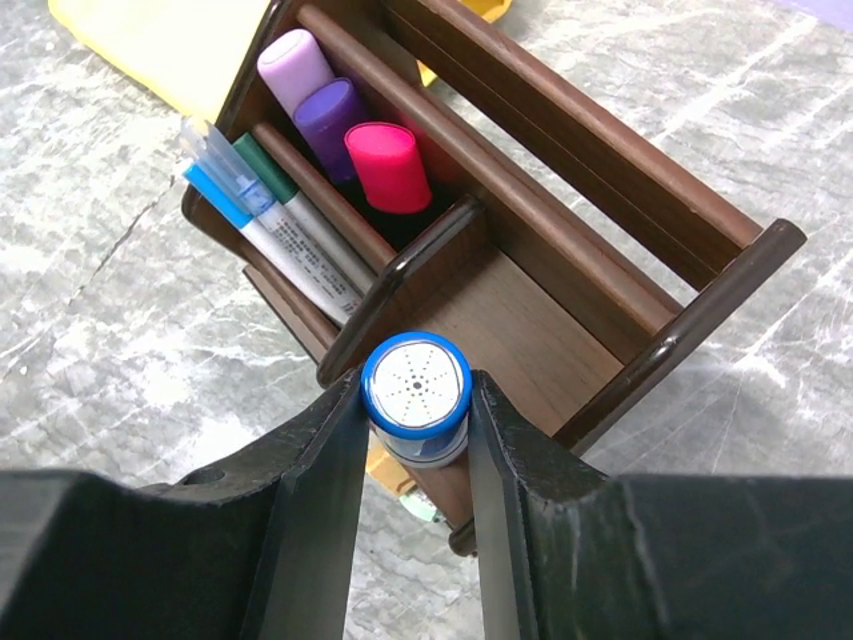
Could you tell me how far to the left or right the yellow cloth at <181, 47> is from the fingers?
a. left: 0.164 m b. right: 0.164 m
a
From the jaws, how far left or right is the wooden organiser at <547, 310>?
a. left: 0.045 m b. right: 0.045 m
b
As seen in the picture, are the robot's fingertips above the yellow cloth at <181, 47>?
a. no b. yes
a
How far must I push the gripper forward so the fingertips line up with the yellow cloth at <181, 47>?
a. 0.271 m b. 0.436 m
a
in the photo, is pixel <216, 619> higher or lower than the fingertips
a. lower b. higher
a
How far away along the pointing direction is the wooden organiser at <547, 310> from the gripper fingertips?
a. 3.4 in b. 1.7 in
b
